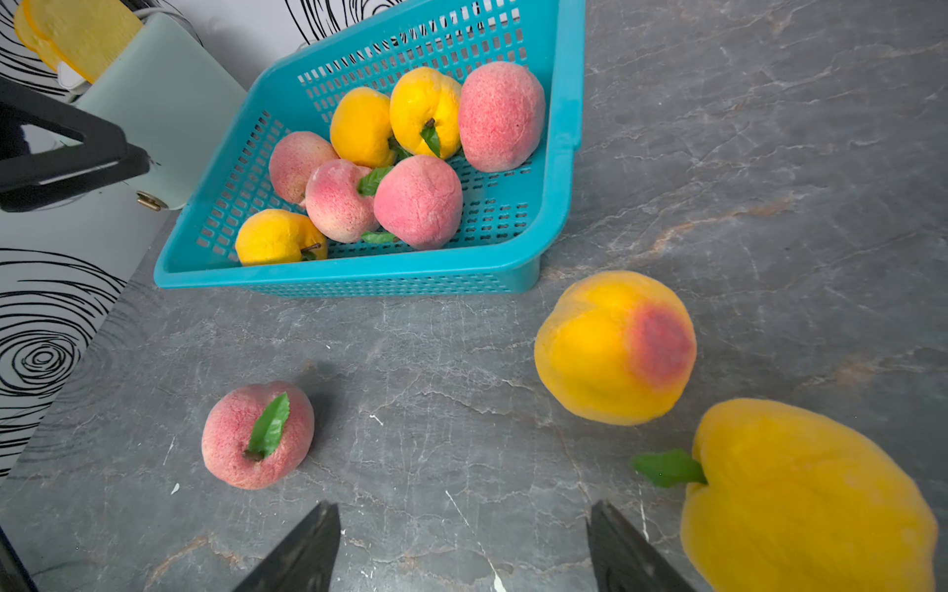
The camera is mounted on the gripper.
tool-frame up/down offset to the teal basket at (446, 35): 15.2 centimetres up
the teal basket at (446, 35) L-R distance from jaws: 2.0 centimetres to the left
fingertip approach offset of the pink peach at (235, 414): 11.0 centimetres
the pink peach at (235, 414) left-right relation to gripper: left
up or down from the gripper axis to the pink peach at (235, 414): down
